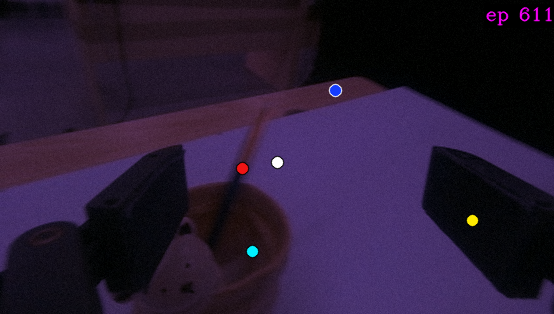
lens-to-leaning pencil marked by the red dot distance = 168 mm
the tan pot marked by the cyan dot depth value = 176 mm
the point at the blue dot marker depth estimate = 534 mm
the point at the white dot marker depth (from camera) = 314 mm
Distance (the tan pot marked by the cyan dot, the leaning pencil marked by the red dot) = 53 mm
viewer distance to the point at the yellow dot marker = 77 mm
